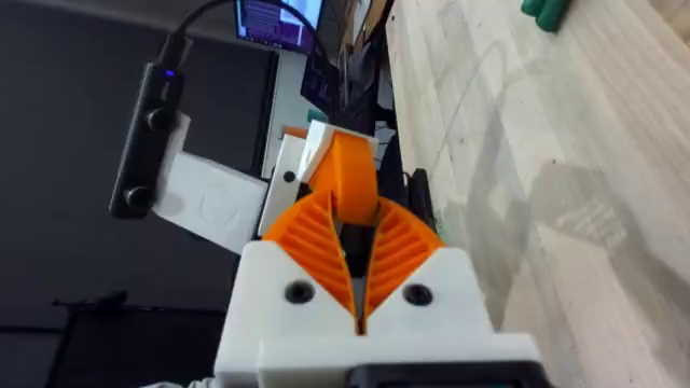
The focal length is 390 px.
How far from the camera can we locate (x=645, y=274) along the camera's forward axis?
0.21 meters

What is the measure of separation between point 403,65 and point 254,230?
1.597 ft

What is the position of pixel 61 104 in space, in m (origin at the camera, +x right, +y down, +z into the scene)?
(-1.517, -0.446, 2.076)

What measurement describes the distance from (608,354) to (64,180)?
7.487 feet

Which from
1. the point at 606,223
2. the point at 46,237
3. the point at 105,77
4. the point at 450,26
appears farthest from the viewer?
the point at 105,77

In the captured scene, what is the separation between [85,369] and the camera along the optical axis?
1102 mm

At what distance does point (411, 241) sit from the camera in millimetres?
140

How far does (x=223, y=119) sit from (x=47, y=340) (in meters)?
1.46

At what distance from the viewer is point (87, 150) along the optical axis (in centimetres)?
200.7

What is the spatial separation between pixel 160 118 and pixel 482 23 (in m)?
0.34

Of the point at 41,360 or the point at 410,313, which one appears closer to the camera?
the point at 410,313

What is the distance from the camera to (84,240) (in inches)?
71.46

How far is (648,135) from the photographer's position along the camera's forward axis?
218 mm

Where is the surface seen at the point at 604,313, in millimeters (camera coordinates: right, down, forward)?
(148, 72, 228)

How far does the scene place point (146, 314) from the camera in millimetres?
1274

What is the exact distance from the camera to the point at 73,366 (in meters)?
1.10

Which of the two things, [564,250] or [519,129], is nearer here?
[564,250]

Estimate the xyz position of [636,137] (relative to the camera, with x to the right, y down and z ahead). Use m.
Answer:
(0.164, -0.029, 0.224)

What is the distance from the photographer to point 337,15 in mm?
2506

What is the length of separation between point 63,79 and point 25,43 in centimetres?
31.1

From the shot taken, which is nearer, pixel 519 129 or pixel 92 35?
pixel 519 129

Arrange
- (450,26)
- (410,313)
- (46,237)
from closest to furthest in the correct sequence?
(410,313) < (450,26) < (46,237)

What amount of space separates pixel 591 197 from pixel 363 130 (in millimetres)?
678
